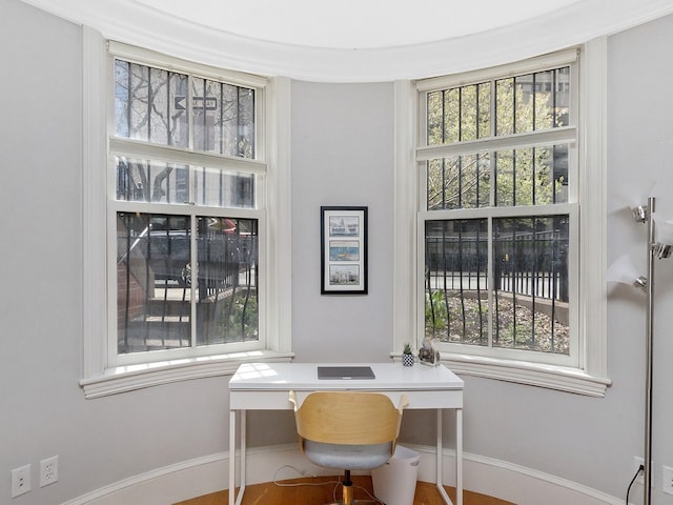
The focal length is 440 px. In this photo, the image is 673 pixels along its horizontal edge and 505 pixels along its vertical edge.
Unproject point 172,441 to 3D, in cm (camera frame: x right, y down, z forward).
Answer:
(-93, 107, 248)

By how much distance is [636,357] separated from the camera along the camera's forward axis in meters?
2.13

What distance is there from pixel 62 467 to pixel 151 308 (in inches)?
33.9

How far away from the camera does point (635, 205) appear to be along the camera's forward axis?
6.82ft

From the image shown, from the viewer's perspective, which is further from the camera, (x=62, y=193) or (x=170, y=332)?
(x=170, y=332)

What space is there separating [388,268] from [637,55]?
1.70m

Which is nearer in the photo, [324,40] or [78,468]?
[78,468]

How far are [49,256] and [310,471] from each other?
76.3 inches

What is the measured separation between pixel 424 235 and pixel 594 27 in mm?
1408

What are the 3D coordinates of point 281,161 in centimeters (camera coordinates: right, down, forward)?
(-35, -57, 275)

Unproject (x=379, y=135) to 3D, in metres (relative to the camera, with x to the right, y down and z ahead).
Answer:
(0.27, -0.75, 2.80)

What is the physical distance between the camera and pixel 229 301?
2.76m

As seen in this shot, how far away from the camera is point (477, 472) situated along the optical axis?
2.60 metres

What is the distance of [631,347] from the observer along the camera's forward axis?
2150 millimetres

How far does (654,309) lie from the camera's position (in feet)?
6.85

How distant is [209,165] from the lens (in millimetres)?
2652

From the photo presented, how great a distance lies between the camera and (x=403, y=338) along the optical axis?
2.78 metres

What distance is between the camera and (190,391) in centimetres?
254

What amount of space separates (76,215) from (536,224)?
2469mm

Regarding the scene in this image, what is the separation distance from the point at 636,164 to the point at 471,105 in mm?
988

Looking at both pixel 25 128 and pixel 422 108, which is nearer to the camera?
pixel 25 128
